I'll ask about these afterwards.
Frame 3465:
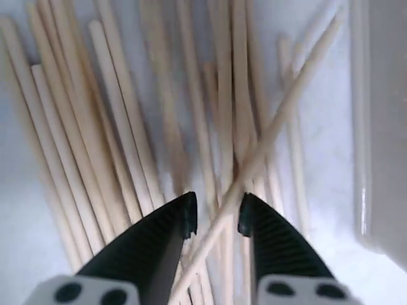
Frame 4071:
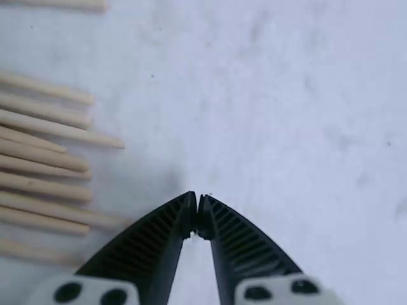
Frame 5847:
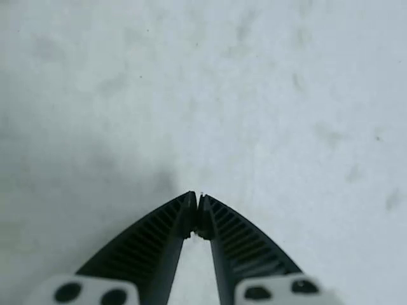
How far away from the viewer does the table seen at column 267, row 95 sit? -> roughly 16.3 cm
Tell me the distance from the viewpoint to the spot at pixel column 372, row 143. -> roughly 18.5 cm
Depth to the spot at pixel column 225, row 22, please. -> roughly 15.7 cm
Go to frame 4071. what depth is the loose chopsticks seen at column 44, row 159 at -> roughly 12.5 cm
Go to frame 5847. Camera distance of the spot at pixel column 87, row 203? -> roughly 13.2 cm
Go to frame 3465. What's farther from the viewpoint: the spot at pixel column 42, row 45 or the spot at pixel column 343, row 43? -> the spot at pixel column 343, row 43
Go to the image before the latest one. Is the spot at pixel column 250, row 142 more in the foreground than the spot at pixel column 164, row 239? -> no
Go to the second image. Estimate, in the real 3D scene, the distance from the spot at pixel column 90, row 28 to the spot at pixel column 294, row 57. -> roughly 11.1 cm
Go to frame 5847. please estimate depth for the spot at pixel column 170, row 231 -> roughly 10.3 cm
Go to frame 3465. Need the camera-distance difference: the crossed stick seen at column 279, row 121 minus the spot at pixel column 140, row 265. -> roughly 6.9 cm
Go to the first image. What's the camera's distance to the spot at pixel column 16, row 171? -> roughly 13.4 cm
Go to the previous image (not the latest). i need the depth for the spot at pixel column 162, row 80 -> roughly 14.4 cm
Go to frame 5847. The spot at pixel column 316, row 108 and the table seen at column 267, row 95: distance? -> roughly 3.4 cm
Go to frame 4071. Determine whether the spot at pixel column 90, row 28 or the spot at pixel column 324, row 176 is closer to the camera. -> the spot at pixel column 90, row 28
